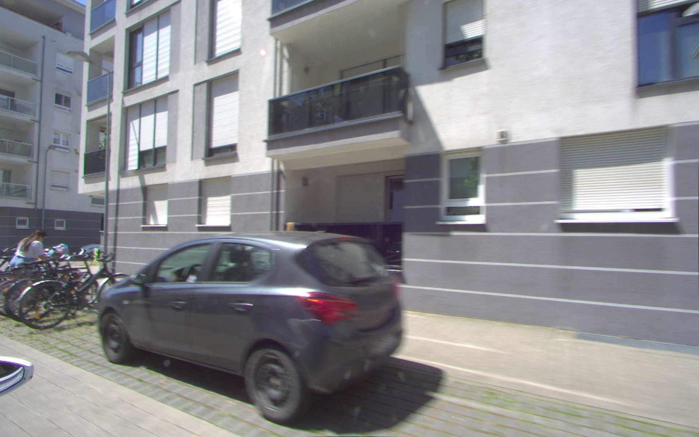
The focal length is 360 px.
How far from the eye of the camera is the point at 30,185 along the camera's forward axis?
985 inches

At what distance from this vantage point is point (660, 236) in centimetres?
513

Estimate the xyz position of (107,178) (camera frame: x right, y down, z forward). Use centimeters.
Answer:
(-881, -163, 1302)

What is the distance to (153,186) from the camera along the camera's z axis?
12.2 meters

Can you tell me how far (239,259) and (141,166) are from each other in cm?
1117

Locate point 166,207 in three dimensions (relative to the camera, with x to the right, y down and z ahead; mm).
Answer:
(-5998, -562, 11708)

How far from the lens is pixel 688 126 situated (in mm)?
5000

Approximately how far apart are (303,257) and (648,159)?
553 cm

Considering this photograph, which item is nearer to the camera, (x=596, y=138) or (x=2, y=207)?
(x=596, y=138)

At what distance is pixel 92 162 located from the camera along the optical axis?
14.6 metres

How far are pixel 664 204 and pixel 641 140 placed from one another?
98 centimetres

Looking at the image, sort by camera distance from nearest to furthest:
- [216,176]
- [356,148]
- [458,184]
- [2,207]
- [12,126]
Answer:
[458,184] < [356,148] < [216,176] < [2,207] < [12,126]

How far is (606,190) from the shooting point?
221 inches

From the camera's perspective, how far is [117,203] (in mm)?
13055

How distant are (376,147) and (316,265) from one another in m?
4.96

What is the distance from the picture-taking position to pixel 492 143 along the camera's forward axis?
251 inches

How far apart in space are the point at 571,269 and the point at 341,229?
4382 mm

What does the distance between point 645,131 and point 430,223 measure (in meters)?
3.52

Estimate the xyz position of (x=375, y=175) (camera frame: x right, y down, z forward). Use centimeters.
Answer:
(66, -125, 931)

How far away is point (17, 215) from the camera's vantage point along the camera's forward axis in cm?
2433

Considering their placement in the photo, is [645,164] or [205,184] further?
[205,184]

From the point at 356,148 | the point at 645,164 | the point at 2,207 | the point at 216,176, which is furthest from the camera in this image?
the point at 2,207

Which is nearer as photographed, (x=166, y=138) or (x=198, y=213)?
(x=198, y=213)
